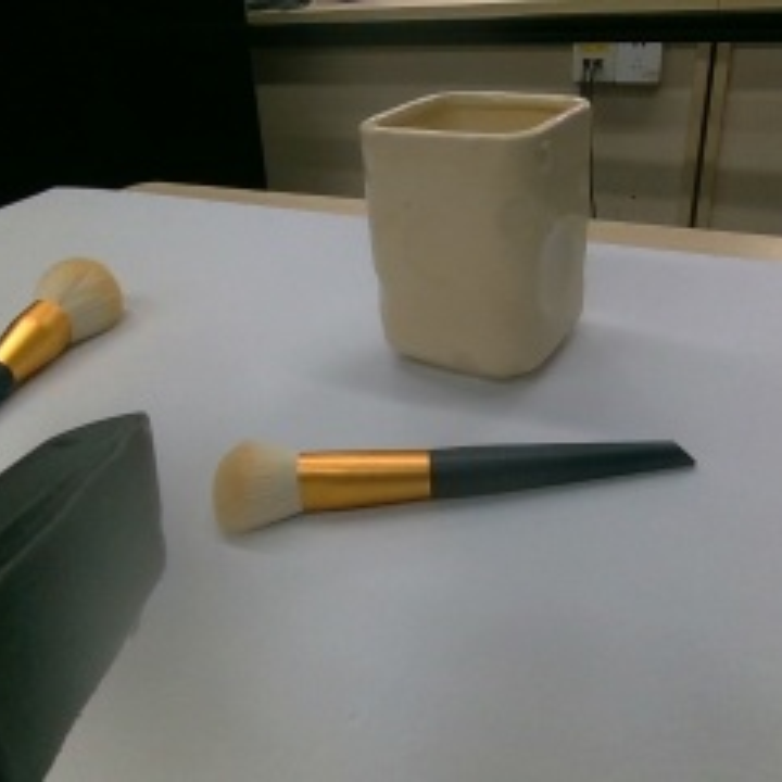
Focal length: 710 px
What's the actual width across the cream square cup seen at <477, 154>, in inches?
approx. 3.7 inches
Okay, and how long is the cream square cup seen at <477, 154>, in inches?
approx. 5.3 inches
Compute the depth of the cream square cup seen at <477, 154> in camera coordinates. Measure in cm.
approx. 26.3 centimeters
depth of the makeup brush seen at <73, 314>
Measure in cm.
approx. 36.9 centimeters
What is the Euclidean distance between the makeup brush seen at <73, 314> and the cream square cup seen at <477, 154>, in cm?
approx. 23.6 centimeters
